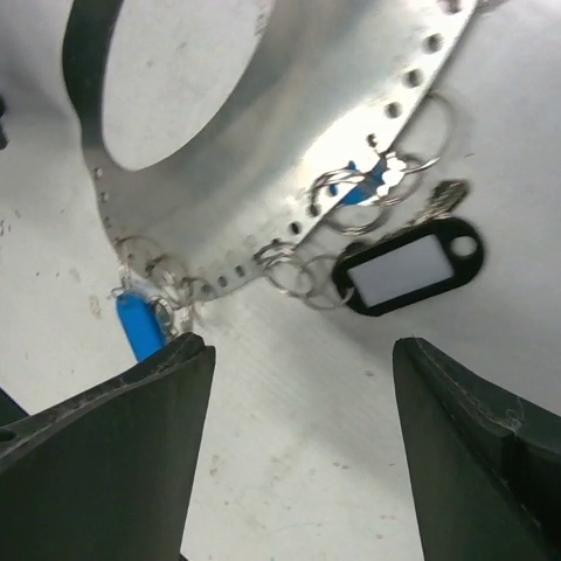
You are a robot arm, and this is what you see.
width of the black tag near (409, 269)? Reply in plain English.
Measured across, the black tag near (409, 269) comes to 2.2 cm.
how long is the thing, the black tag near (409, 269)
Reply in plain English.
The estimated length of the black tag near (409, 269) is 4.8 cm.
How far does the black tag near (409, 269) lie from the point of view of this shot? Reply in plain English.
From the viewpoint of this photo, the black tag near (409, 269) is 15.5 cm away.
